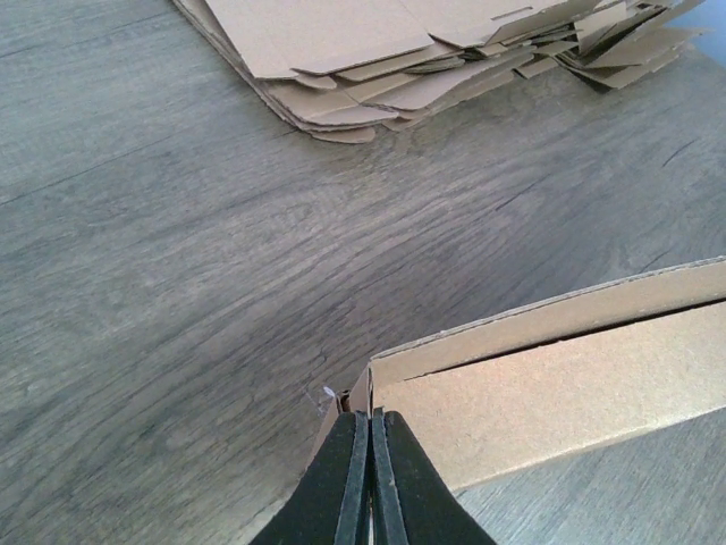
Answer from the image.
depth reading for the spot at pixel [60, 179]: 0.285 metres
estimated depth of the spot at pixel [438, 351]: 0.117 metres
the spot at pixel [438, 351] to the spot at pixel [401, 384] straight line: 0.013 metres
the spot at pixel [9, 287] camera distance: 0.244 metres
nearest to cam (the spot at pixel [401, 384]|the spot at pixel [330, 376]): the spot at pixel [401, 384]
distance camera to the spot at pixel [168, 402]: 0.228 metres
the spot at pixel [9, 287] ↔ the spot at pixel [330, 376] distance: 0.185 metres
